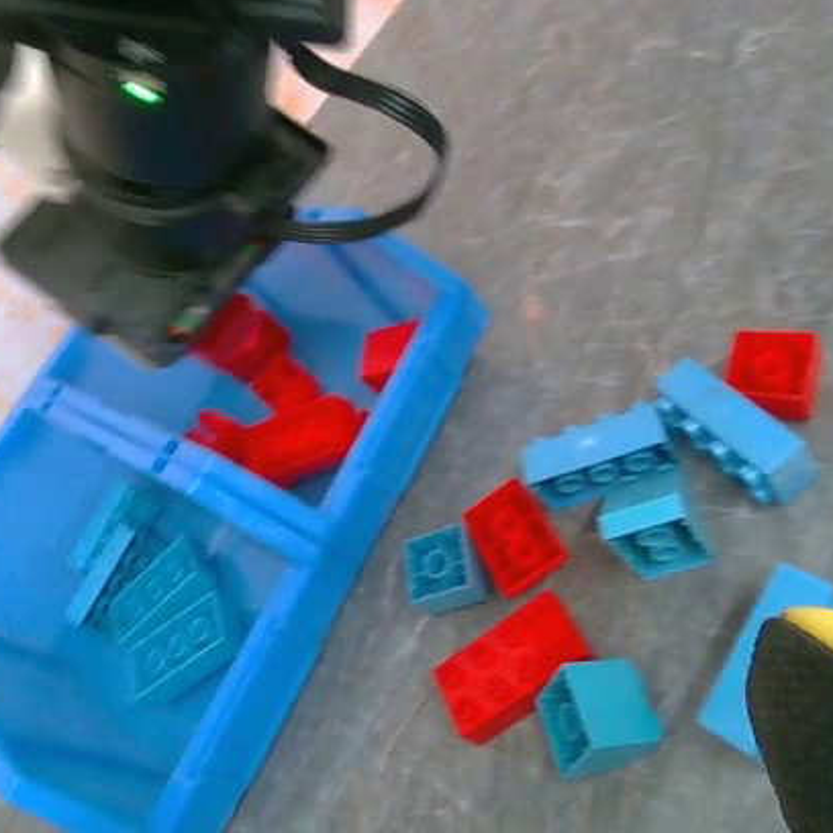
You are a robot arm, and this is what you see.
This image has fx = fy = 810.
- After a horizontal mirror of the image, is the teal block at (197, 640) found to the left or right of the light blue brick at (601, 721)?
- right
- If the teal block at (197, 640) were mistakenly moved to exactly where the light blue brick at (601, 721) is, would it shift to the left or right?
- right
